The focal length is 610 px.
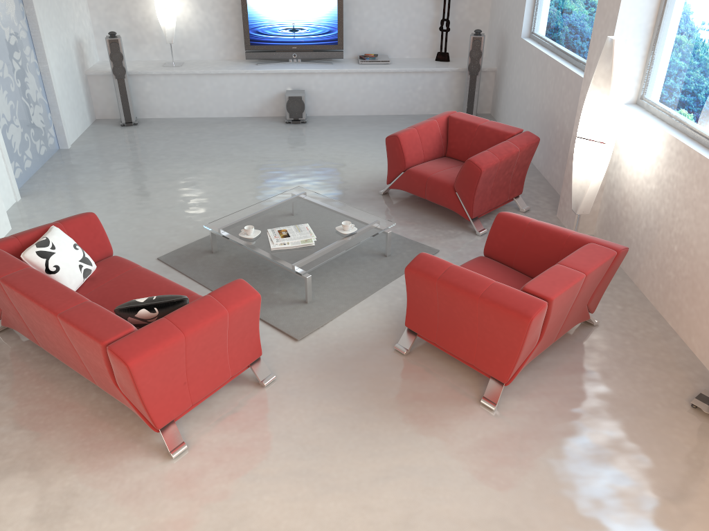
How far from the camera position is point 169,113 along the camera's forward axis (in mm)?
8470

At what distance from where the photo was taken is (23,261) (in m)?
3.83

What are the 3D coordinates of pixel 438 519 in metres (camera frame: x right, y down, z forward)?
(0.41, 1.25, 3.01)

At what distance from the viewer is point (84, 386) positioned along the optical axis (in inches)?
150

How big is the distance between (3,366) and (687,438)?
165 inches

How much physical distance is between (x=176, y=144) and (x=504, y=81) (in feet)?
14.1

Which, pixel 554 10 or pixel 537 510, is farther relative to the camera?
pixel 554 10

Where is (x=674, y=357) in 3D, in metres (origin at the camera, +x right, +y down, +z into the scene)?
(2.13, 0.61, 4.09)

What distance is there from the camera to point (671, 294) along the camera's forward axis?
4365 millimetres

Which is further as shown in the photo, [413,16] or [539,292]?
[413,16]

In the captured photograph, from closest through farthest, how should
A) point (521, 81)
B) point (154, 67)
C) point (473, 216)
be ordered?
point (473, 216), point (521, 81), point (154, 67)

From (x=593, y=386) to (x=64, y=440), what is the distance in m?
3.15

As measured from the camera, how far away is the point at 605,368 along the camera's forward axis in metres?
3.98

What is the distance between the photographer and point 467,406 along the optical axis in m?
3.68

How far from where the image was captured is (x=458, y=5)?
8558mm

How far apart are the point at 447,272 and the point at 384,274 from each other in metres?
1.31

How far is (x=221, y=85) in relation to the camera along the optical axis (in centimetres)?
832

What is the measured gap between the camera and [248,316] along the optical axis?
11.8 ft

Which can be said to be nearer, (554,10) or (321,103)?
(554,10)

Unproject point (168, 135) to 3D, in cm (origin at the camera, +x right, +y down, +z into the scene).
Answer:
(-238, -166, 786)

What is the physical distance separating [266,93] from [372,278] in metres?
4.49

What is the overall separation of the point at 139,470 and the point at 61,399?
0.83 meters

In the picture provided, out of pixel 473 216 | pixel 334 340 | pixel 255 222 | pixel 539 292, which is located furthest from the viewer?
pixel 473 216
